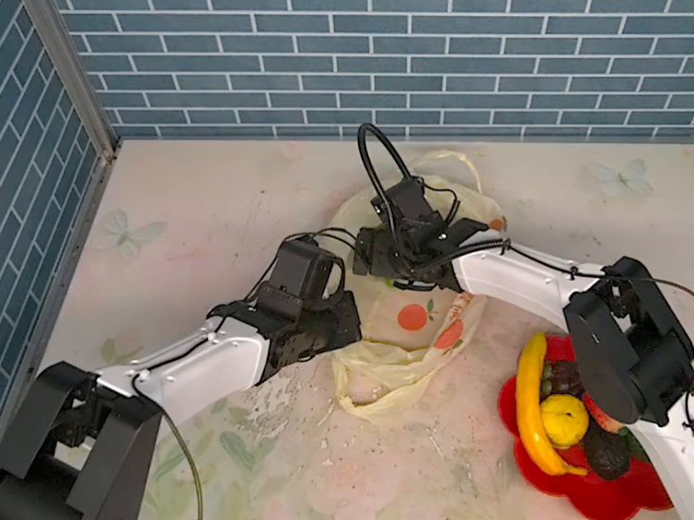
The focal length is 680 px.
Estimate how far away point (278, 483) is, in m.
0.854
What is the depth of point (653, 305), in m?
0.630
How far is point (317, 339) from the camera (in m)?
0.785
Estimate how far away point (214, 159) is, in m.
1.220
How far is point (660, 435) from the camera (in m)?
0.618
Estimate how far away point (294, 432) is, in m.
0.892
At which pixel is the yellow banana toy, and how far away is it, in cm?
(529, 372), 87.2 cm
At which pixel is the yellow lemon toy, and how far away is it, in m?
(565, 419), 0.844 m
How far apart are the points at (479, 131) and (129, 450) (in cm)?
93.2
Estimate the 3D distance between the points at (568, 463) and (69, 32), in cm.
98.2
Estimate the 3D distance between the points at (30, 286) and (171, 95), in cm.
39.0
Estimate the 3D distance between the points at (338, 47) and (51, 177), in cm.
50.5
